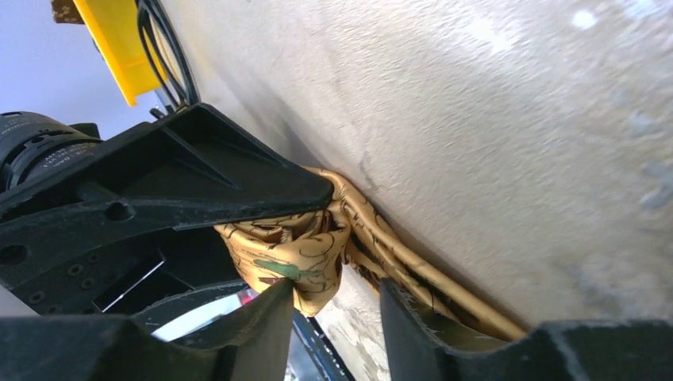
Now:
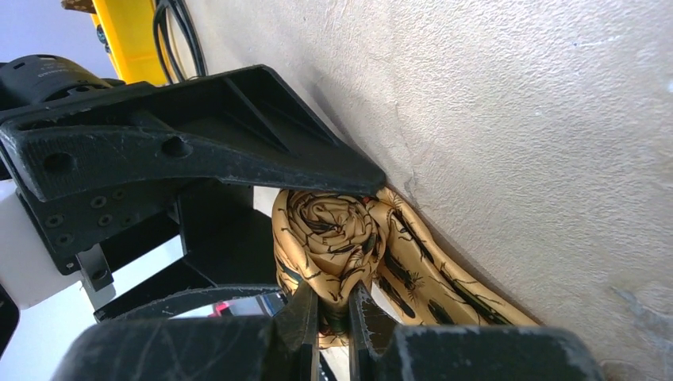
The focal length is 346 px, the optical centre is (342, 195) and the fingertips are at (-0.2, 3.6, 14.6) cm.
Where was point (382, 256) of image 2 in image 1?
[346, 241]
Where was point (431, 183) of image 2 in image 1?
[381, 161]
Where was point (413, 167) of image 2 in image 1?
[363, 146]
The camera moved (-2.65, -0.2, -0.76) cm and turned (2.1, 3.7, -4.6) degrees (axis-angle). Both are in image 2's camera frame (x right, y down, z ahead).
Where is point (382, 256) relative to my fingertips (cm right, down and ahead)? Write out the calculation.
In image 1: (346, 241)
Lens distortion: small
Corrected for the turn = (346, 241) rotated by (-2.1, -3.7, 4.6) degrees = (319, 253)
Parallax in x = 319 - 382 = -63 px
Pixels from centre = 319 - 342 = -23 px
Depth = (focal length * move right - pixels from centre * move ahead) / parallax = (346 * (-2.65) - (-23) * (-0.76)) / (-63) = (-916.9 - 17.48) / (-63) = -934.38 / (-63) = 14.8 cm
Right of the camera = (x - centre x) * depth / focal length = (382 - 342) * 14.8 / 346 = 1.7 cm
Down from the camera = (y - centre y) * depth / focal length = (256 - 195) * 14.8 / 346 = 2.6 cm
From the fingertips = (right, down, depth) - fingertips = (1.7, 2.6, 14.8) - (-0.2, 3.6, 14.6) = (1.9, -1.0, 0.2) cm
Between the fingers? maybe
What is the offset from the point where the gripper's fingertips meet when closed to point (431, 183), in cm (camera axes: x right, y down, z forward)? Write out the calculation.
In image 1: (381, 161)
Lens distortion: small
Corrected for the turn = (381, 161) rotated by (-2.1, -3.7, 4.6) degrees = (361, 176)
Parallax in x = 361 - 431 = -70 px
Pixels from centre = 361 - 342 = 19 px
Depth = (focal length * move right - pixels from centre * move ahead) / parallax = (346 * (-2.65) - 19 * (-0.76)) / (-70) = (-916.9 - (-14.44)) / (-70) = -902.46 / (-70) = 12.9 cm
Right of the camera = (x - centre x) * depth / focal length = (431 - 342) * 12.9 / 346 = 3.3 cm
Down from the camera = (y - centre y) * depth / focal length = (183 - 195) * 12.9 / 346 = -0.4 cm
From the fingertips = (right, down, depth) - fingertips = (3.3, -0.4, 12.9) - (-0.2, 3.6, 14.6) = (3.5, -4.0, -1.7) cm
Between the fingers? no
